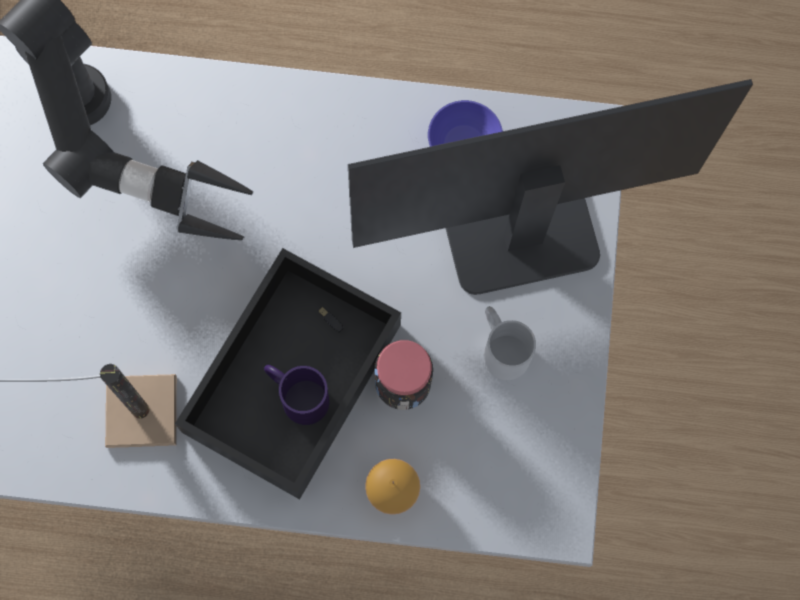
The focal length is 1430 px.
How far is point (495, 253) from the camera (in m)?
2.16
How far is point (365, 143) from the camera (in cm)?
221.4
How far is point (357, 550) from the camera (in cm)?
292.7
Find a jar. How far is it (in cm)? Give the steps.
Position in the image: (403, 375)
Opposite edges: (375, 375), (432, 375)
Size in pixels = 432 − 375 = 57 px
Actual size ≈ 8.0 cm
Distance = focal length × actual size / size in pixels = 1430 × 8.0 / 57 = 200.7 cm
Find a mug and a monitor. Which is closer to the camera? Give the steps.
Mug: at (301, 393), depth ≈ 210.0 cm
Monitor: at (535, 184), depth ≈ 190.2 cm
Comparison: 190.2 < 210.0
Answer: monitor
